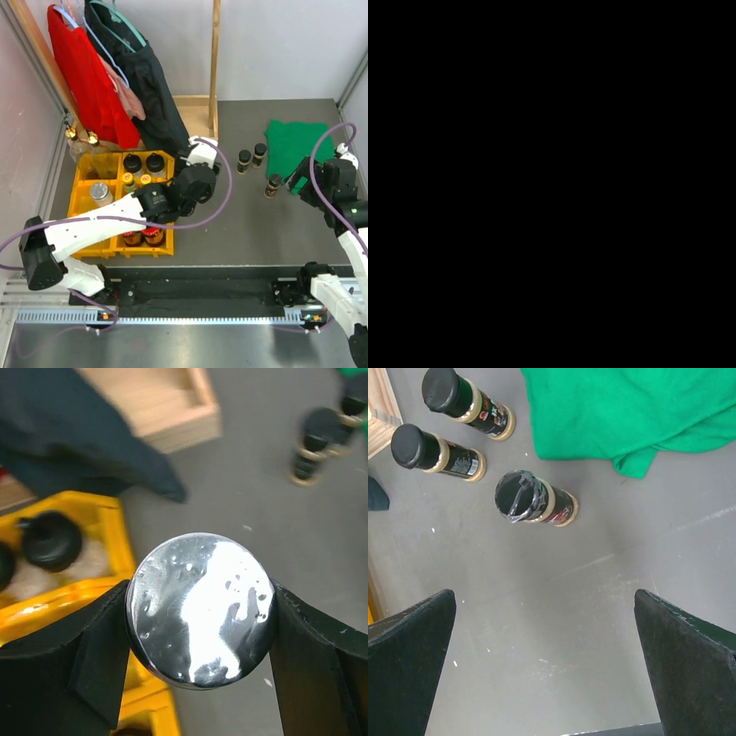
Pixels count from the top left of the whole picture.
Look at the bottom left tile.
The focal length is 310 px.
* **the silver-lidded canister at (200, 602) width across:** 2.2in
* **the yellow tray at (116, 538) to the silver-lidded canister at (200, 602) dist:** 11.2in
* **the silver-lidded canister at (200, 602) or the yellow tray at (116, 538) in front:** The silver-lidded canister
